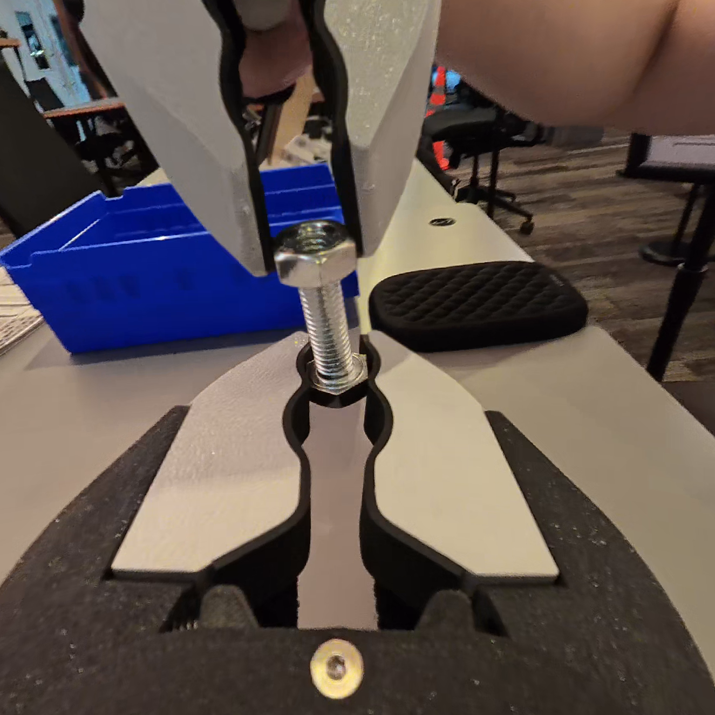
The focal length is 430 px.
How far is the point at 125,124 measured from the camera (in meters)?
4.467

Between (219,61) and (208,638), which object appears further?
(219,61)

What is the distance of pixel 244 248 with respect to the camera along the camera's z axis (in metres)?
0.089

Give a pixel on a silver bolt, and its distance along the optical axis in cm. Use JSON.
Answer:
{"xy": [328, 322], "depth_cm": 9.9}

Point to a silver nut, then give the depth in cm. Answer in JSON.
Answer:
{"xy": [314, 252], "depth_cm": 8.6}

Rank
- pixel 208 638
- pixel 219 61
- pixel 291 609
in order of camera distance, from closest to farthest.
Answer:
pixel 208 638 < pixel 219 61 < pixel 291 609

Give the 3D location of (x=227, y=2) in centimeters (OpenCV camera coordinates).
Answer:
(-3.1, -8.4, 10.3)

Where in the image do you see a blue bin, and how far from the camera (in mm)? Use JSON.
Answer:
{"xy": [171, 272], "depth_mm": 358}

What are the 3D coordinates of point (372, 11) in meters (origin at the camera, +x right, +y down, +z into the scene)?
(0.002, -0.066, 0.084)

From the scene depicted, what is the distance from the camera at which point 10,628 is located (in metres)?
0.053

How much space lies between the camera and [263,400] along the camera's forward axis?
0.096 metres

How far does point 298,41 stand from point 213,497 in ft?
0.500

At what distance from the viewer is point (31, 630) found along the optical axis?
53 millimetres

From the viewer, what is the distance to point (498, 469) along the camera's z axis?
8.2cm

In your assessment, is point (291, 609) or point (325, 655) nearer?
point (325, 655)

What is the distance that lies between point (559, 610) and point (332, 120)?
9.5 centimetres

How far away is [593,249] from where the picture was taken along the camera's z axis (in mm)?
2142

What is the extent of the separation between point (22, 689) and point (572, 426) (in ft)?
0.961

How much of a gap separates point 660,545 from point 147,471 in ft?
0.784

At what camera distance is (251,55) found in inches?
5.75
